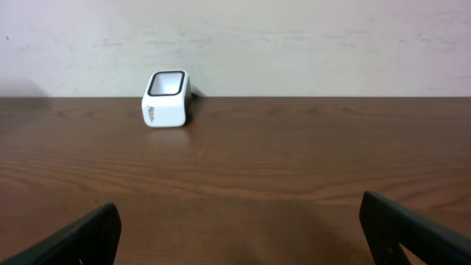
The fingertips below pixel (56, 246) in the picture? No.
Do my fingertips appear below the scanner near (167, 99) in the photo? Yes.
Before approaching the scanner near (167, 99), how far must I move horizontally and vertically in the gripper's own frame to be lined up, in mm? The in-plane displacement from the gripper axis to the scanner near (167, 99) amounts to 133 mm to the left and 67 mm down.
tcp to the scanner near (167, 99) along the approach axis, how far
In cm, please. Around 38.4 cm forward.
